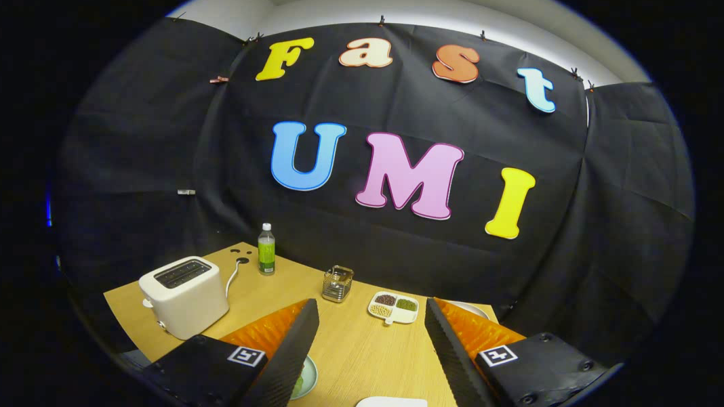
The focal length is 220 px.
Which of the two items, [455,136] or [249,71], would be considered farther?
[249,71]

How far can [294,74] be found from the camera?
2.805 feet

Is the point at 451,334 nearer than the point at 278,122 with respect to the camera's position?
Yes

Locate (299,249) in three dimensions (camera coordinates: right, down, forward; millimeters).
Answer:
(-272, 226, 922)

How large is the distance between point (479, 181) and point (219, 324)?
38.56 inches

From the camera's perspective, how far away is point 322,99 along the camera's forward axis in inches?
32.77

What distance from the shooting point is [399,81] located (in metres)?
0.75

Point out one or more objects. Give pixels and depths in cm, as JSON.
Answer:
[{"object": "bench", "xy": [357, 355], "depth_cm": 40.6}]

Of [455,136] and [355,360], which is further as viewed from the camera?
[455,136]

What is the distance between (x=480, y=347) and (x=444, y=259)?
77.5 cm

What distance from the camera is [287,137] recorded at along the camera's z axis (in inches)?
34.54

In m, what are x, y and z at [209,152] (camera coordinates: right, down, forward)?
(-0.852, -0.339, 0.992)

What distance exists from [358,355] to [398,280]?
0.45 metres

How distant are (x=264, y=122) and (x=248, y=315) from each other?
0.91m

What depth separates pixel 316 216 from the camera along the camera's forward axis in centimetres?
88.3

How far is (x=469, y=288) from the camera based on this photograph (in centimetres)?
77.2

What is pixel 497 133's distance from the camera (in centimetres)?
69.1

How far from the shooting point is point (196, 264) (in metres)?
0.42
